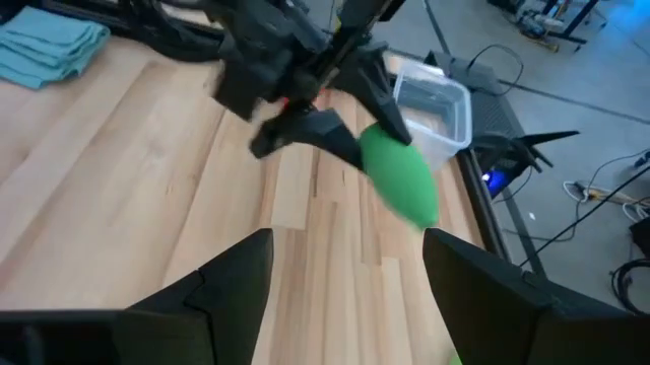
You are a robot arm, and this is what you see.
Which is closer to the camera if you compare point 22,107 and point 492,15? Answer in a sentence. I'd say point 22,107.
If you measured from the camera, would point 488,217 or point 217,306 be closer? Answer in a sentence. The closer one is point 217,306.
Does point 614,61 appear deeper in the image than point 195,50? yes
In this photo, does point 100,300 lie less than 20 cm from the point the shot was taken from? no
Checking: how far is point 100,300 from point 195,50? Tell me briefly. ~41.1 cm
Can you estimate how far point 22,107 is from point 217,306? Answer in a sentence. I'd say 50.0 cm.
